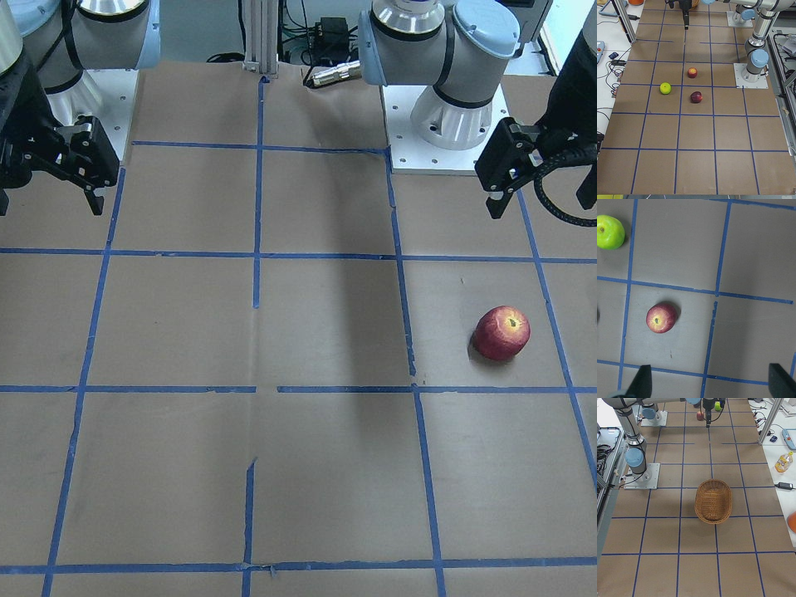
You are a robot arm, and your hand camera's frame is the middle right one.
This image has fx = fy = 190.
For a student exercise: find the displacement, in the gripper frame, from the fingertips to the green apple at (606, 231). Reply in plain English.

The move is 0.216 metres to the left, 0.180 metres up and 0.302 metres forward.

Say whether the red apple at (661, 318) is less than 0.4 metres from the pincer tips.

yes

